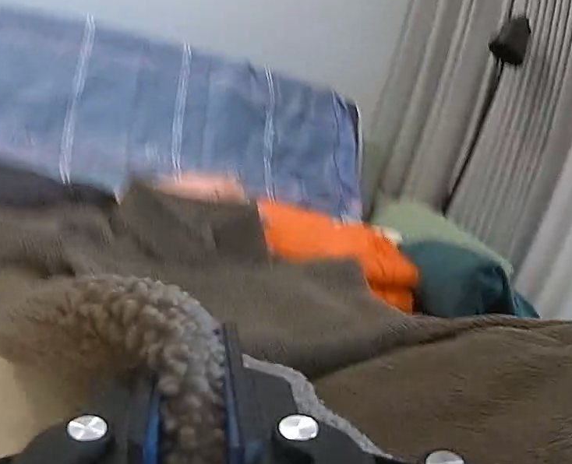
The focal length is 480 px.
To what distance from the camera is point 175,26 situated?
144.6 cm

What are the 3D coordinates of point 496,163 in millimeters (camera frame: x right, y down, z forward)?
(729, -220, 1513)

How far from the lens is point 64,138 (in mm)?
1130

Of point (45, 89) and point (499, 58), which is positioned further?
point (499, 58)

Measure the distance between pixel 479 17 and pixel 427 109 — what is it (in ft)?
1.429

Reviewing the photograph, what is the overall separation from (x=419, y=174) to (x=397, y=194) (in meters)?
0.140

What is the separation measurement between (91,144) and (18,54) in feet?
1.094

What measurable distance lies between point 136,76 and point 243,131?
0.370 metres

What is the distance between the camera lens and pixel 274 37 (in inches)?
65.08

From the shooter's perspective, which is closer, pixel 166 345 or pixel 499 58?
pixel 166 345

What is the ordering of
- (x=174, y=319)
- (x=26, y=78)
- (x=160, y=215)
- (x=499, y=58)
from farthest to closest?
(x=499, y=58), (x=26, y=78), (x=160, y=215), (x=174, y=319)

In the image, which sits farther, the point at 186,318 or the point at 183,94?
the point at 183,94

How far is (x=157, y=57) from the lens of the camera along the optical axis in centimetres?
133.1

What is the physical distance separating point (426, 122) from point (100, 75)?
1.237 metres

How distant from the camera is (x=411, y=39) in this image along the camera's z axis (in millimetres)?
1908

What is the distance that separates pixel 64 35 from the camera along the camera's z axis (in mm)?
1170

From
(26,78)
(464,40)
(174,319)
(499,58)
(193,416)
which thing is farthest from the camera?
(464,40)

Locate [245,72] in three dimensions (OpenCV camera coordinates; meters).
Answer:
(-0.120, -0.521, 1.504)

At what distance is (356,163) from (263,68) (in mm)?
477

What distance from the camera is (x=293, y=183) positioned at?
152.2 cm

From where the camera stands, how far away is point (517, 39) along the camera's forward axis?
1.285 meters

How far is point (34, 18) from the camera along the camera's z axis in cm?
112.1

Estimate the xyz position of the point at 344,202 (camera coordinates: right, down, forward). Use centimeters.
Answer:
(19.7, -9.9, 160.6)
